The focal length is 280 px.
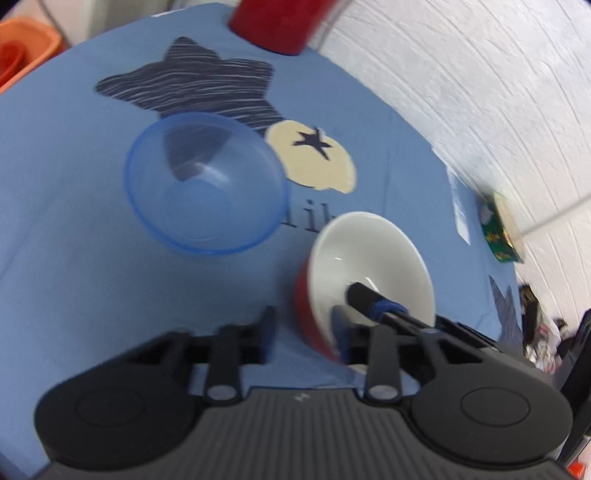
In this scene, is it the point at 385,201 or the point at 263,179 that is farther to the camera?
the point at 385,201

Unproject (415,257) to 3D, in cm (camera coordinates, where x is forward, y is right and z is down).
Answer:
(19.1, 8.1, 0.9)

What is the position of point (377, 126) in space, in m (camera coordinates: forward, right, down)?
(0.381, 0.109, -0.180)

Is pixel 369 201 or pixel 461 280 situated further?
pixel 461 280

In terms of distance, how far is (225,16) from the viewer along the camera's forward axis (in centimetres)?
32.2

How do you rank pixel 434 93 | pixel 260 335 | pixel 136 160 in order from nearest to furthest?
pixel 260 335 → pixel 136 160 → pixel 434 93

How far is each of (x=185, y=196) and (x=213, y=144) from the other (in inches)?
1.63

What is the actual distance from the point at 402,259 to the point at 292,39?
35.3 cm

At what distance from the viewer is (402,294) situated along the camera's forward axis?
0.194 metres

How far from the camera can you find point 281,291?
19.1cm

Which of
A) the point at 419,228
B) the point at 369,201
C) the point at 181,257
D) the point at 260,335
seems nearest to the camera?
the point at 260,335

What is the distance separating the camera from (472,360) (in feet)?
0.243

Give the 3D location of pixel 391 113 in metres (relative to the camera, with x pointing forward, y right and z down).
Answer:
(0.441, 0.156, -0.238)

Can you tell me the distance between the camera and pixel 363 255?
0.201m

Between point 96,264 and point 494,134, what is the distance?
621 mm

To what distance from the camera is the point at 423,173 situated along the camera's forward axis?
1.314 ft

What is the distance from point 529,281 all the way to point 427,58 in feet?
2.473

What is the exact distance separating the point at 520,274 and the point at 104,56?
105.8 centimetres

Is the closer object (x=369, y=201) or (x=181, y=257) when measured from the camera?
(x=181, y=257)

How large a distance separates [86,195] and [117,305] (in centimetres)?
7.8

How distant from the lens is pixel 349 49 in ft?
1.291

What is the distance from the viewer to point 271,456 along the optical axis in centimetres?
4.0

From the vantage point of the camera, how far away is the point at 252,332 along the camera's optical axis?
0.338 feet
